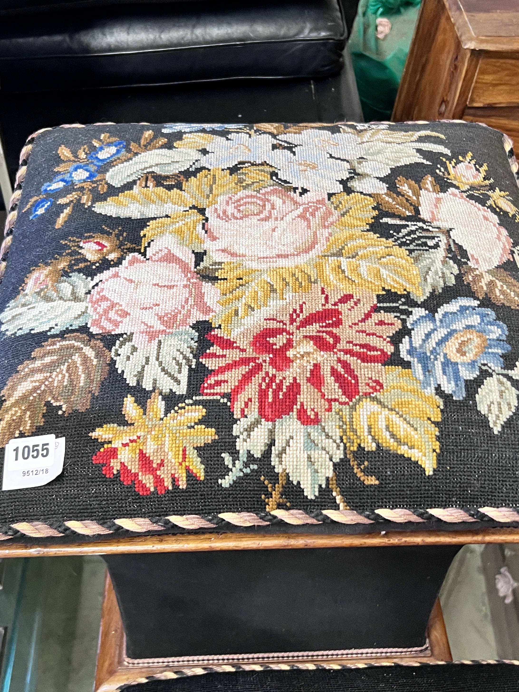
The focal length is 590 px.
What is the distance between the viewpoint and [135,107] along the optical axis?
1.08 m

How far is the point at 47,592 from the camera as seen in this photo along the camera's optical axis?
0.88 metres

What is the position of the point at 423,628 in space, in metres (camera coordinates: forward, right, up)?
(0.73, 0.20, -0.35)

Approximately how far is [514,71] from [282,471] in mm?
721

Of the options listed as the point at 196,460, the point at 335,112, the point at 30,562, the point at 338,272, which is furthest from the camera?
the point at 335,112

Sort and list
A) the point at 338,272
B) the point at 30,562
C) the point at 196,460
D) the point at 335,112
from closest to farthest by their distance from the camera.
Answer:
the point at 196,460, the point at 338,272, the point at 30,562, the point at 335,112

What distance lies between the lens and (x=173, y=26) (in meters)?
1.05

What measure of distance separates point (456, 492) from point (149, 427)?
26 centimetres

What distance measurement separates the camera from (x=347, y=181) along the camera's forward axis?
64 centimetres

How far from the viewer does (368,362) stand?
0.51 metres

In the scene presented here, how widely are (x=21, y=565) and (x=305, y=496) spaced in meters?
0.59

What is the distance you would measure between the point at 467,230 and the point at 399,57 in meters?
0.92

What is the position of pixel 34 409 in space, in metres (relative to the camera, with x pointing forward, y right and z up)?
(0.50, -0.19, -0.05)

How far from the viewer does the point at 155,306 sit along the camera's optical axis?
0.54m

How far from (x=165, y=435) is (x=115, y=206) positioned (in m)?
0.26

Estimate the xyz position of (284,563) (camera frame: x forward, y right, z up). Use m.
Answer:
(0.65, 0.03, -0.24)

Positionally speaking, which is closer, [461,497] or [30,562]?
[461,497]

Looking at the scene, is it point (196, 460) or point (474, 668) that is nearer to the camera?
point (196, 460)

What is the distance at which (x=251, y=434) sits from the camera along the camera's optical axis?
0.49m

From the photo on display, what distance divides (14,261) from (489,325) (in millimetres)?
474

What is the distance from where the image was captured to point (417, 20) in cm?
106

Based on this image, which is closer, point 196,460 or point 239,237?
point 196,460

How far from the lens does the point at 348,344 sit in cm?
52
